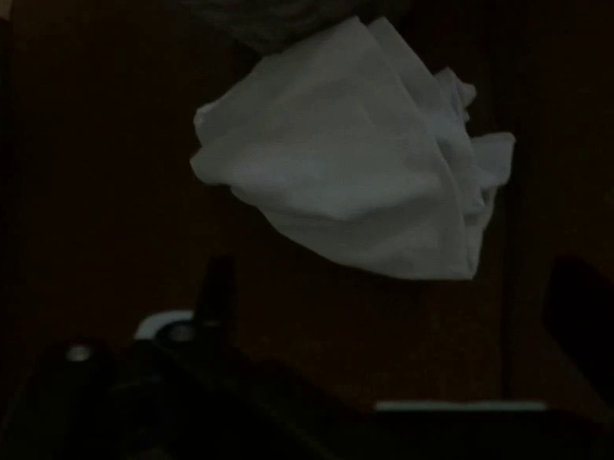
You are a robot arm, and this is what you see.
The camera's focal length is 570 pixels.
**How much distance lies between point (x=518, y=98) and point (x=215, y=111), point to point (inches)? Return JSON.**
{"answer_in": 9.8}

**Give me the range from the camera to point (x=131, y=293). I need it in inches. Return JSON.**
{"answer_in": 23.0}

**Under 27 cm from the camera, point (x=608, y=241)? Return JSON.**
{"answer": false}

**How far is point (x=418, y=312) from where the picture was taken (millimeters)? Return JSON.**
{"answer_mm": 480}

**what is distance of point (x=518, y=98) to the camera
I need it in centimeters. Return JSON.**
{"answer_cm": 47.2}

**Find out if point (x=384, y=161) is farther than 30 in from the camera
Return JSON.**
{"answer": false}

